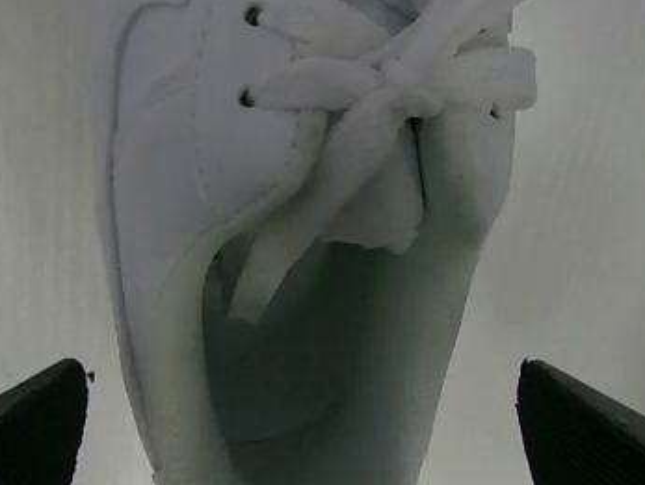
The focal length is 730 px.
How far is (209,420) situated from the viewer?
15.3cm

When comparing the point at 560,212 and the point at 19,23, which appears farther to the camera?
the point at 560,212

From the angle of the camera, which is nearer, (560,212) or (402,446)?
(402,446)

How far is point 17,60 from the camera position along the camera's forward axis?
0.647 ft

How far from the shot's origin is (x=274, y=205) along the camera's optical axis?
0.390ft

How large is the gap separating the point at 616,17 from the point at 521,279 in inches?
3.45

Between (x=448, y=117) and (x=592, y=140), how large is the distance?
138 millimetres

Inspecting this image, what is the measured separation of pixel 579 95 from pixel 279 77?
0.15 meters

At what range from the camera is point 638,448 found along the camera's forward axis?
0.09 m

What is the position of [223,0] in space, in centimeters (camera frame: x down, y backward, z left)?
(-3.9, -12.2, 1.6)

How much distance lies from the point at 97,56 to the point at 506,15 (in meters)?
0.08

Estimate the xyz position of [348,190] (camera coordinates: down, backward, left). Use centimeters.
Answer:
(-0.8, -12.0, -0.4)

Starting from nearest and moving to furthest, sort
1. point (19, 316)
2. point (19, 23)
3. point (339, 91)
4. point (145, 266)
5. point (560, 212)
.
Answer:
point (339, 91) → point (145, 266) → point (19, 23) → point (19, 316) → point (560, 212)

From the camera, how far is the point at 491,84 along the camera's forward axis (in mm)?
117

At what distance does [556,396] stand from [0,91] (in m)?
0.16

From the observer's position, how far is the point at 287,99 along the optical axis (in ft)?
0.37

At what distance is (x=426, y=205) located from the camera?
0.13 meters

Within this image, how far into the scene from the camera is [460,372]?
0.26m

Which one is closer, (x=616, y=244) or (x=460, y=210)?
(x=460, y=210)

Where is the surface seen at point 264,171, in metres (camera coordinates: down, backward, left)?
(-0.011, -0.115, 0.009)

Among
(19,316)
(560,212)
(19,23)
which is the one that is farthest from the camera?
(560,212)

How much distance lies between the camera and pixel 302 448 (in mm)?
178

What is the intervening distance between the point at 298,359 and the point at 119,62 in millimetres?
84
